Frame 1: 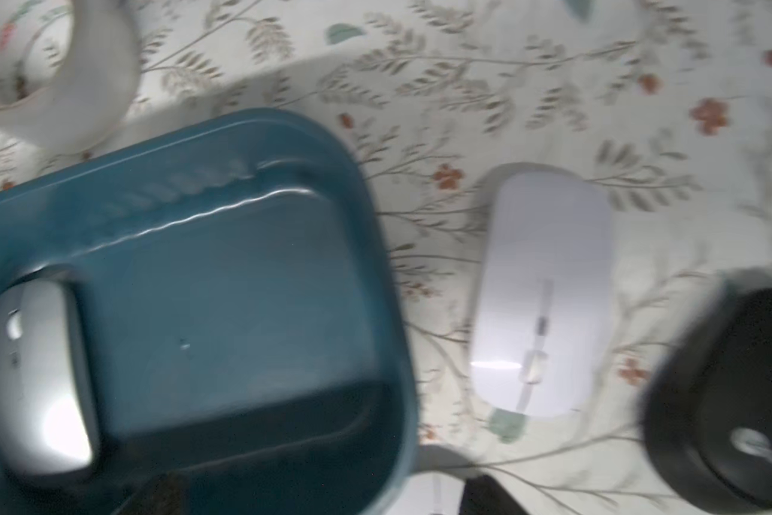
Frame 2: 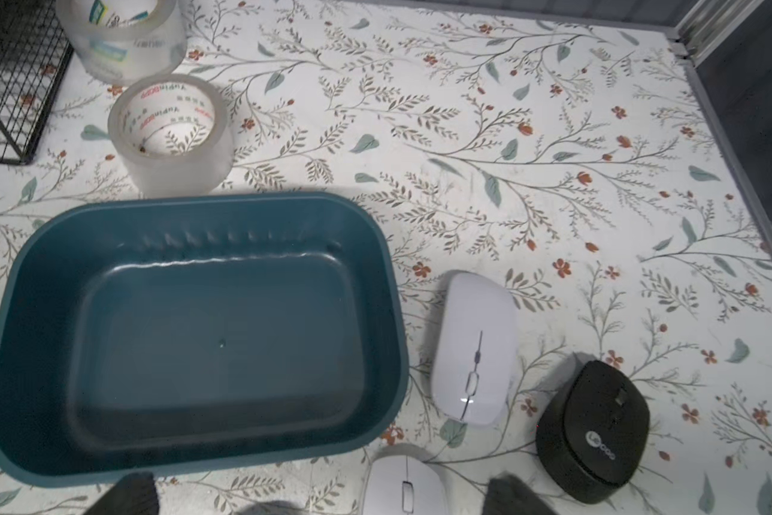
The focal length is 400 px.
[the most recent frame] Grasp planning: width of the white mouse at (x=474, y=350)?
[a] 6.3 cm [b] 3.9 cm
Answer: [a]
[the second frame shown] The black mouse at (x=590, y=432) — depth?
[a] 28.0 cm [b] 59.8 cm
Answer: [a]
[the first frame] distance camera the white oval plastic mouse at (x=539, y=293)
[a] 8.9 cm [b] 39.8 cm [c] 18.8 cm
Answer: [c]
